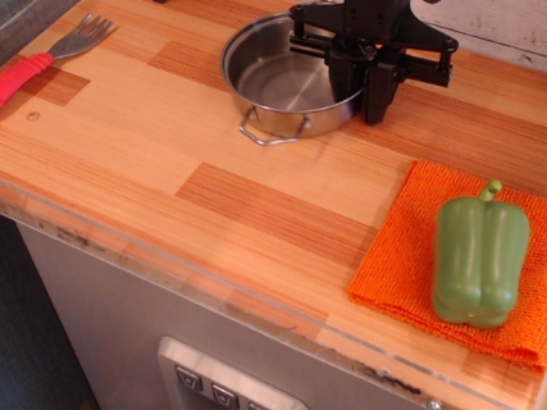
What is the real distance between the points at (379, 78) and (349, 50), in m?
0.03
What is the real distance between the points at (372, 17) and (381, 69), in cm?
3.3
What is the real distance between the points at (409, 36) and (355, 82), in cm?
5.5
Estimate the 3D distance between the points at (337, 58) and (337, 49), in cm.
0.6
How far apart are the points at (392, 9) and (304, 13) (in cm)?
5.9
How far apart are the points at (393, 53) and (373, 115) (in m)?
0.04
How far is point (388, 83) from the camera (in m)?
0.46
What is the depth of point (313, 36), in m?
0.48
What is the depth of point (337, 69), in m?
0.47
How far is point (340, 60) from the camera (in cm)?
46.2
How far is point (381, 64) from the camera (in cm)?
45.9
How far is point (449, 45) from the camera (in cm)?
44.3
